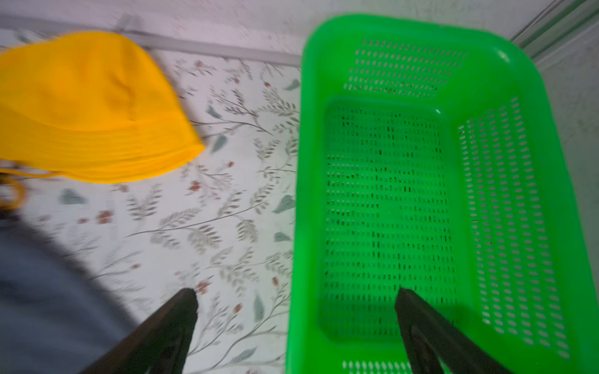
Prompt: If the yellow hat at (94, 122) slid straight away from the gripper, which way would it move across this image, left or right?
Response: left

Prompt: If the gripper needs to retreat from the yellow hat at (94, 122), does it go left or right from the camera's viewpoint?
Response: right

